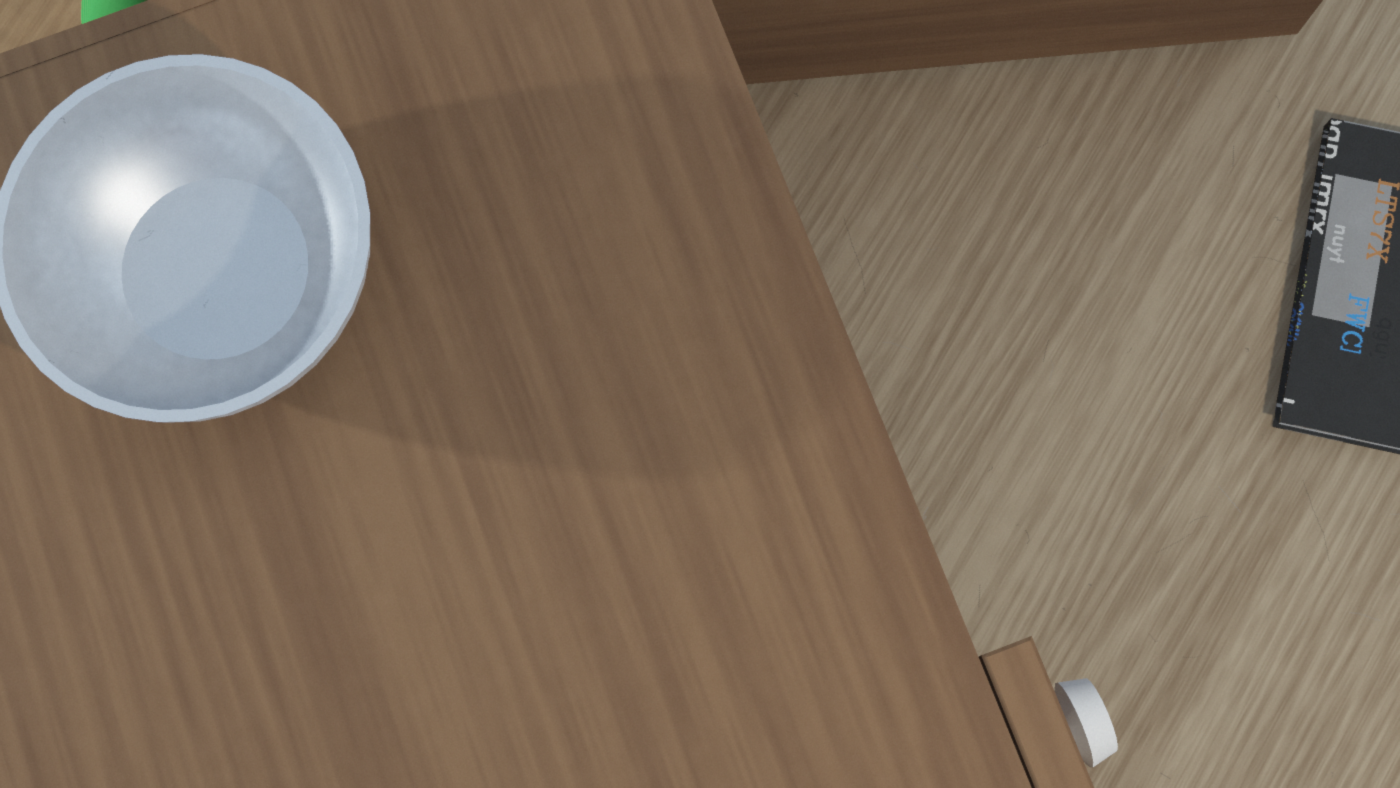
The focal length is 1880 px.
Input: The spot at x=805, y=44 and the bowl near x=182, y=239: distance?
A) 6 inches
B) 11 inches
Output: B
Input: Compared with the bowl near x=182, y=239, is the spot at x=1301, y=9 closer to the camera?
A) No
B) Yes
Output: A
Input: How far apart are the spot at x=843, y=562 and the spot at x=1226, y=661 in real space, point to point?
A) 10 inches
B) 20 inches
C) 38 inches
Output: A
Input: What is the depth value of the spot at x=805, y=44?
A) 18 inches
B) 27 inches
Output: B
Input: the depth at the spot at x=1370, y=157?
A) 28 inches
B) 41 inches
Output: A
Input: Under 10 inches from the camera, the spot at x=1226, y=661?
A) Yes
B) No
Output: B
Input: How far does the camera sit from the spot at x=29, y=30?
A) 42 inches
B) 63 inches
Output: B
